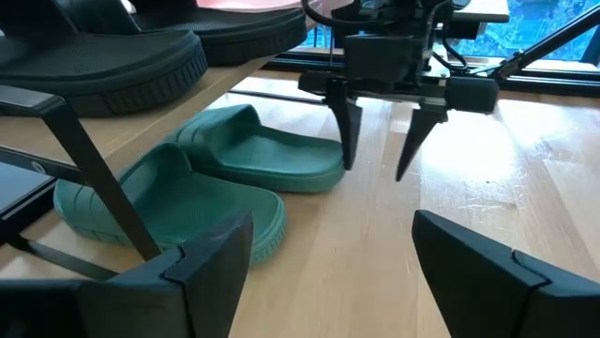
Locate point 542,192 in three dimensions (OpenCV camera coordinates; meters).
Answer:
(0.267, 0.022, 0.335)

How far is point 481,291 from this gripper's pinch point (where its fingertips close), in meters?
0.05

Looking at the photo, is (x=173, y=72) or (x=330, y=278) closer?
(x=173, y=72)

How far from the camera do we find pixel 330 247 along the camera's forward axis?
27.8 cm

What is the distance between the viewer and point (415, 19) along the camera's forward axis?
0.887ft

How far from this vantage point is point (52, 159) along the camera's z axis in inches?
5.46

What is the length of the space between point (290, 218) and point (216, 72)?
0.16m

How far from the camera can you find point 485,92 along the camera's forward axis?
25.4cm

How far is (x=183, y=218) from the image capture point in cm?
27.8

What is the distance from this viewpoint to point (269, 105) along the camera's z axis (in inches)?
20.50

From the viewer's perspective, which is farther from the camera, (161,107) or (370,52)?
(370,52)

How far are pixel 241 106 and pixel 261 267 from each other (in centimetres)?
23.2

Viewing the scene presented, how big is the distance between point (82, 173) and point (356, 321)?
19.8 cm

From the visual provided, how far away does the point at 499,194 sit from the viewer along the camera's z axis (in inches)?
13.05

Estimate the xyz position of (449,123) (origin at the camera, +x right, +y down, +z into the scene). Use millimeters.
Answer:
(225, -74, 462)

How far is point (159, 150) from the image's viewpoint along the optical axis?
0.32 meters

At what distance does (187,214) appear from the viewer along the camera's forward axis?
28.2cm

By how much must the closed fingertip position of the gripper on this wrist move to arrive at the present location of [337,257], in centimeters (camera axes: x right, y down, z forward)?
(2.1, 5.7, 16.0)

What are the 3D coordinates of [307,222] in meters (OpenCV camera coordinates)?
(0.005, 0.050, 0.305)

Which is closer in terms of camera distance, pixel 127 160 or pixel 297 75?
pixel 127 160

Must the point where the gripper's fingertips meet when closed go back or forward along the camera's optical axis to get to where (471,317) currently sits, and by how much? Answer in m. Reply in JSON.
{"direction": "back", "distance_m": 0.037}

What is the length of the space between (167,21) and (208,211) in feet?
0.56

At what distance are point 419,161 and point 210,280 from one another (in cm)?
35.9

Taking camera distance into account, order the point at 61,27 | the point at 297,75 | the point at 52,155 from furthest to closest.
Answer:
the point at 297,75 > the point at 61,27 > the point at 52,155

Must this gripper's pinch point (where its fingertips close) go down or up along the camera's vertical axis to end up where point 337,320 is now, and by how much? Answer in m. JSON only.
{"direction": "down", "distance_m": 0.091}

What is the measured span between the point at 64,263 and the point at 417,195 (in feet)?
1.15

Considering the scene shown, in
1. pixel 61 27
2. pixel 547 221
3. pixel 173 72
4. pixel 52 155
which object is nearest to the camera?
pixel 52 155
